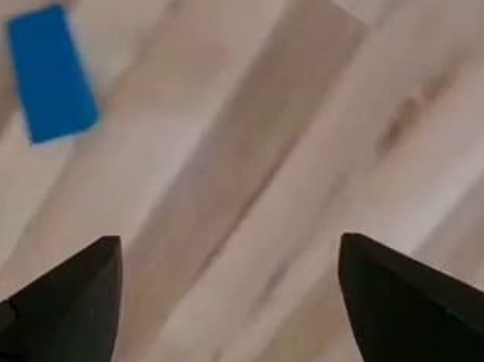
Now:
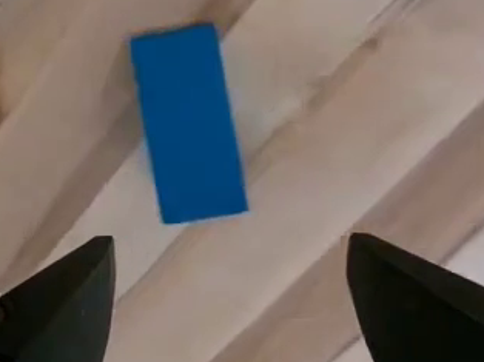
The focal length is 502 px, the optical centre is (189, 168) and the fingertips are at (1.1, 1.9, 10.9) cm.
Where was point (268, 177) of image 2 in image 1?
[118, 113]
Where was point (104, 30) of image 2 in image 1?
out of view
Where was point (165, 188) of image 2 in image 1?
[34, 120]
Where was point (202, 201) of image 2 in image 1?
[57, 124]
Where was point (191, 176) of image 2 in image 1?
[53, 109]
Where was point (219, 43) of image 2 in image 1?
[66, 17]
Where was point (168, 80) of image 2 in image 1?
[31, 45]
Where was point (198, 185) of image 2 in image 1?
[57, 115]
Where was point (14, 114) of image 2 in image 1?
out of view
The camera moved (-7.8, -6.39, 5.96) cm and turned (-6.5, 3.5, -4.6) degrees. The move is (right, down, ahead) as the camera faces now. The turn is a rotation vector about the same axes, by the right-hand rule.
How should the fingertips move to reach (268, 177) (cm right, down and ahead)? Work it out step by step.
Match in image 1: (118, 113)
Lens distortion: small
Without the rotation = (118, 113) rotated by (6.5, -3.5, 4.6) degrees = (92, 47)
Shift in x = 92 - 268 = -176 px
Pixels from centre = 92 - 189 = -97 px
Depth = (focal length × move right - pixels from centre × move ahead) / shift = (502 × (-7.8) - (-97) × 5.96) / (-176) = (-3915.6 - (-578.12)) / (-176) = -3337.48 / (-176) = 19.0 cm
Right of the camera = (x - centre x) × depth / focal length = (268 - 189) × 19.0 / 502 = 3.0 cm
Down from the camera = (y - centre y) × depth / focal length = (177 - 168) × 19.0 / 502 = 0.3 cm
Offset = (right, down, depth) - fingertips = (3.0, 0.3, 19.0) - (1.1, 1.9, 10.9) = (1.9, -1.6, 8.1) cm
If I closed now, would that point be between the fingertips? no
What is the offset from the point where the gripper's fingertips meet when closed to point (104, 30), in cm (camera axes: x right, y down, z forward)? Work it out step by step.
Match in image 1: out of view, so can't triangulate
Estimated depth ≈ 17.2 cm
Right of the camera = (x - centre x) × depth / focal length = (104 - 189) × 17.2 / 502 = -2.9 cm
Down from the camera = (y - centre y) × depth / focal length = (30 - 168) × 17.2 / 502 = -4.7 cm
Offset = (right, down, depth) - fingertips = (-2.9, -4.7, 17.2) - (1.1, 1.9, 10.9) = (-4.0, -6.6, 6.3) cm
If I closed now, would that point be between the fingertips? no
